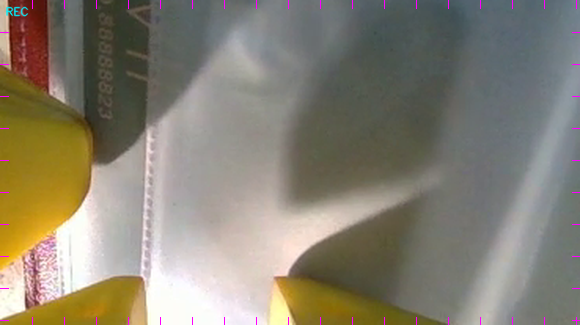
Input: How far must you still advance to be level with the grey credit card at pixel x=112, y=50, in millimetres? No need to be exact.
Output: roughly 26 millimeters
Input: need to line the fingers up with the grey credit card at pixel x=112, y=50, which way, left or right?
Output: left
